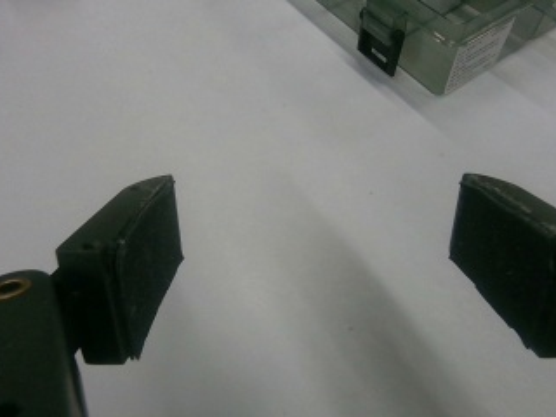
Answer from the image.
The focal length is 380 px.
How far off is the point at 546,362 from the point at 384,225 (mm)? Roughly is fine.
73 mm.
What is the depth value of the point at 494,332 (mm)? Roughly is fine.
131 mm.
Of the point at 483,68 and the point at 30,96, is the latter farther from the camera? Reply YES or NO.
YES.
Checking: how far is the point at 546,362 from my camera right now (mm)? Roughly is fine.
125 mm.
